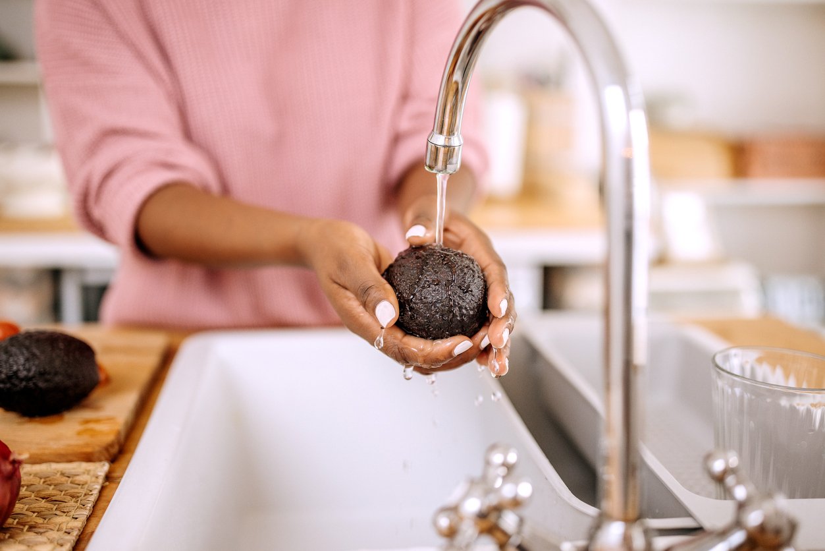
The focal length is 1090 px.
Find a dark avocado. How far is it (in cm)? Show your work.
Position in the image: (438, 292)
Edges: (394, 260), (482, 325)
Size in pixels = √((482 − 394)² + (325 − 260)²) = 109 px
Real size ≈ 7.2 cm
Depth = focal length × real size / size in pixels = 1090 × 7.2 / 109 = 72.0 cm
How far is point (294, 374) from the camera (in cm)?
93.4
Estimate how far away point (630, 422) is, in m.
0.51
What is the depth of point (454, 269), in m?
0.71
